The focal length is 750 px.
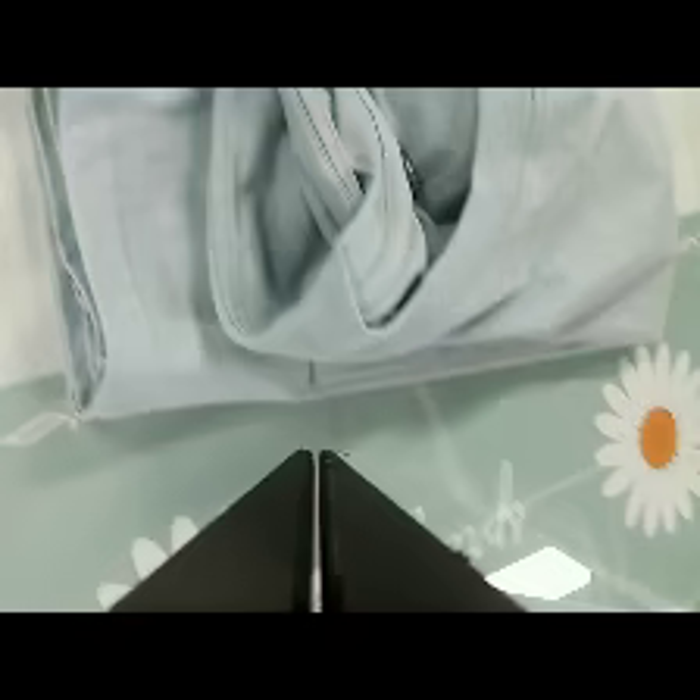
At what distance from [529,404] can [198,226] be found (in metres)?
0.213

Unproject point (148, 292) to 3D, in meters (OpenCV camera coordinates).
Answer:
(-0.073, -0.029, 0.309)

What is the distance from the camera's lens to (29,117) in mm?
289

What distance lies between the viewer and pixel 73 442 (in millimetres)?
297

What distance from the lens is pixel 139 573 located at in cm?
30.9

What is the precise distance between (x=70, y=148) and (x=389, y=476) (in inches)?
8.17

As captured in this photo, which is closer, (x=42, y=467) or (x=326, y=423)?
(x=42, y=467)

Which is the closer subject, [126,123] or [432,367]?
[126,123]

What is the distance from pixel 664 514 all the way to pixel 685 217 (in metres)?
0.194

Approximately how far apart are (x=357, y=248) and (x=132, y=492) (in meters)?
0.135

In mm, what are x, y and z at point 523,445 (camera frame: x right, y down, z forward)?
(110, 46, 417)

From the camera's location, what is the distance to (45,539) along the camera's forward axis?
0.291 m

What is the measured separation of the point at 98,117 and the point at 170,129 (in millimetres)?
30

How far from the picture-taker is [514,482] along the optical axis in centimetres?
41.3

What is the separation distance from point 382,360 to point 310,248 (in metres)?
0.082

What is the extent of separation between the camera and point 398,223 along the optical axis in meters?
0.289

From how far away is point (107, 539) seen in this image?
30.2cm

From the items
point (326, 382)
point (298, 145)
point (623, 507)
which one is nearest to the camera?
point (298, 145)

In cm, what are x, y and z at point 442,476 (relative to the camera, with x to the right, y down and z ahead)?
(6.0, 5.9, 38.8)

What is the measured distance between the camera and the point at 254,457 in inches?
13.20

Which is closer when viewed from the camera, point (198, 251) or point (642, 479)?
point (198, 251)

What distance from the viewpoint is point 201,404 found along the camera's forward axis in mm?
324

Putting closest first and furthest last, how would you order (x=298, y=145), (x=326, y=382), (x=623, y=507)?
(x=298, y=145) < (x=326, y=382) < (x=623, y=507)
